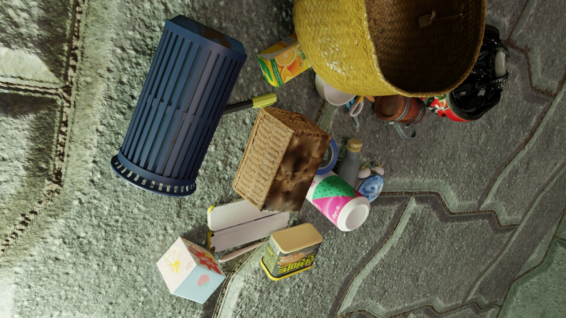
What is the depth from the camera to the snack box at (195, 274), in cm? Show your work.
Edge pixels: (166, 251), (213, 292)
Physical span across the view ≈ 12.9 cm
Apparent span = √((213 − 166)² + (292 − 251)²) = 62 px
Focal length ≈ 410 px
Depth = focal length × physical span ÷ apparent span = 410 × 12.9 ÷ 62 = 85.3 cm
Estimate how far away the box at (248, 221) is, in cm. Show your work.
Edge pixels: (207, 234), (289, 213)
Physical span across the view ≈ 19.1 cm
Apparent span = √((289 − 207)² + (234 − 213)²) = 85 px
Depth = focal length × physical span ÷ apparent span = 410 × 19.1 ÷ 85 = 92.1 cm
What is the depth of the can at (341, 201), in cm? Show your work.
Edge pixels: (312, 180), (364, 221)
Physical span across the view ≈ 14.9 cm
Apparent span = √((364 − 312)² + (221 − 180)²) = 66 px
Depth = focal length × physical span ÷ apparent span = 410 × 14.9 ÷ 66 = 92.6 cm
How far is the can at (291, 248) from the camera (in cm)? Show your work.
Edge pixels: (260, 262), (322, 238)
Physical span across the view ≈ 16.3 cm
Apparent span = √((322 − 260)² + (262 − 238)²) = 66 px
Depth = focal length × physical span ÷ apparent span = 410 × 16.3 ÷ 66 = 101.3 cm
